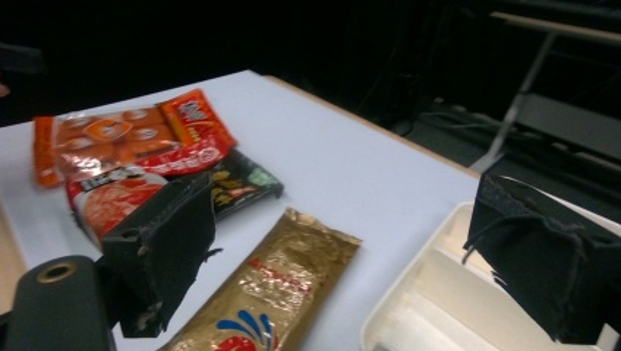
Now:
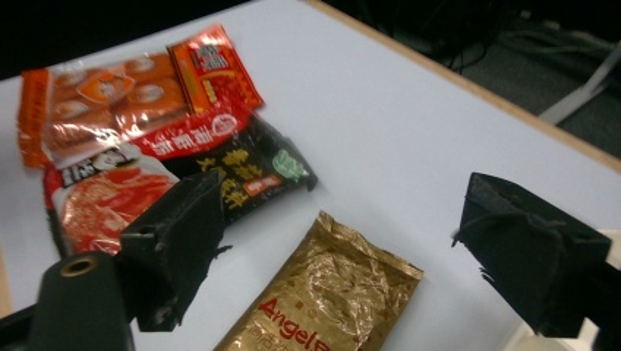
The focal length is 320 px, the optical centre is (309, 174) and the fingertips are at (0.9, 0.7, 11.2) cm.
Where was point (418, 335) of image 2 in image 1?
[361, 280]
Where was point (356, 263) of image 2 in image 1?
[315, 235]
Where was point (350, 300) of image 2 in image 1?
[312, 255]
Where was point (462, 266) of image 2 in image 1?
[391, 237]
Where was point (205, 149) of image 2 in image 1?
[195, 170]
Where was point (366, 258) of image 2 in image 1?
[322, 233]
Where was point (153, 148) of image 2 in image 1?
[153, 169]
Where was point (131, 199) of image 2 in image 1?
[142, 197]
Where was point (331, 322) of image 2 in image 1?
[300, 267]
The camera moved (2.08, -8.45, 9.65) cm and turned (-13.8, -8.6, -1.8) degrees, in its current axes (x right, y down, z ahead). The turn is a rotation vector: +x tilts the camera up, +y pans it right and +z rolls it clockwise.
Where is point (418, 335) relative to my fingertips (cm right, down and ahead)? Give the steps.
Match in image 1: (361, 280)
Lens distortion: small
With the camera's turn undone = (361, 280) rotated by (13.8, 8.6, 1.8) degrees = (406, 204)
Shift in y = 204 − 335 = -131 px
Pixels from centre = 204 − 174 = 30 px
Depth = (focal length × move down − pixels from centre × move ahead) / shift = (320 × (-8.45) − 30 × 9.65) / (-131) = (-2704 − 289.5) / (-131) = -2993.5 / (-131) = 22.9 cm
Right of the camera = (x − centre x) × depth / focal length = (418 − 309) × 22.9 / 320 = 7.8 cm
Down from the camera = (y − centre y) × depth / focal length = (335 − 174) × 22.9 / 320 = 11.5 cm
Offset = (right, down, depth) − fingertips = (7.8, 11.5, 22.9) − (0.9, 0.7, 11.2) = (6.9, 10.8, 11.7) cm
Between the fingers? no
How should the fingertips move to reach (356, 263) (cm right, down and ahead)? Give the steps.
Match in image 1: (315, 235)
Lens distortion: small
With the camera's turn undone = (315, 235) rotated by (13.8, 8.6, 1.8) degrees = (363, 158)
Shift in y = 158 − 263 = -105 px
Pixels from centre = 158 − 174 = -16 px
Depth = (focal length × move down − pixels from centre × move ahead) / shift = (320 × (-8.45) − (-16) × 9.65) / (-105) = (-2704 − (-154.4)) / (-105) = -2549.6 / (-105) = 24.3 cm
Right of the camera = (x − centre x) × depth / focal length = (356 − 309) × 24.3 / 320 = 3.6 cm
Down from the camera = (y − centre y) × depth / focal length = (263 − 174) × 24.3 / 320 = 6.8 cm
Offset = (right, down, depth) − fingertips = (3.6, 6.8, 24.3) − (0.9, 0.7, 11.2) = (2.7, 6.1, 13.1) cm
Between the fingers? no
